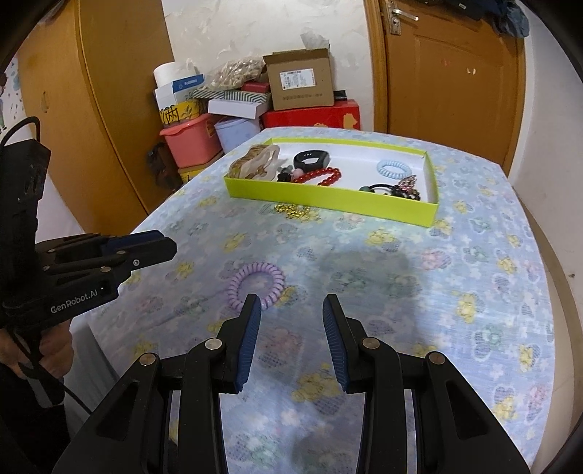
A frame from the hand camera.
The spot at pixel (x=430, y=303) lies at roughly 15.9 centimetres from the camera.
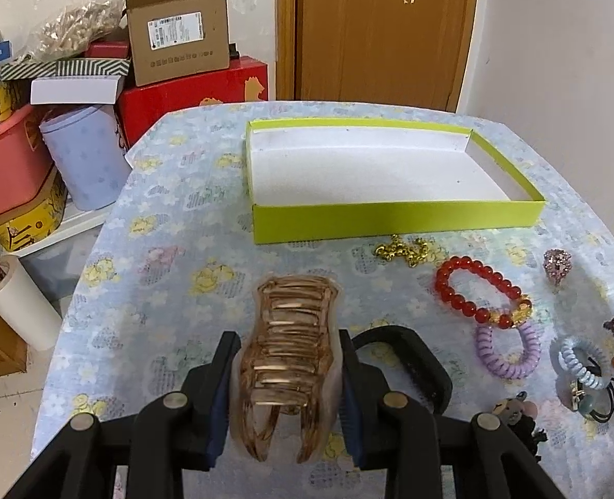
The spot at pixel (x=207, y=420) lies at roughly 7.2 centimetres from the camera.
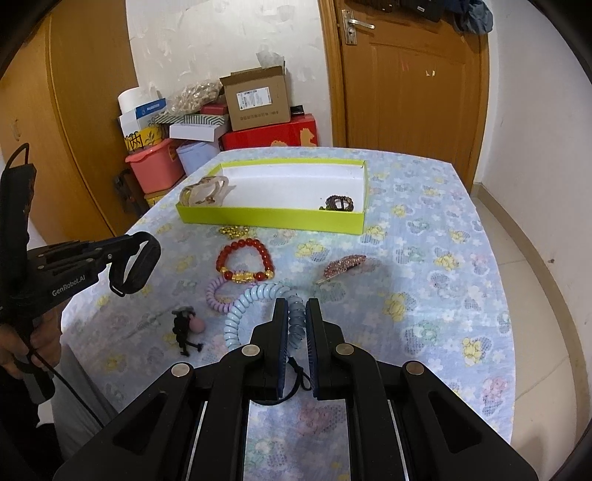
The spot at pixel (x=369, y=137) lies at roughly 96.6 centimetres from the camera.
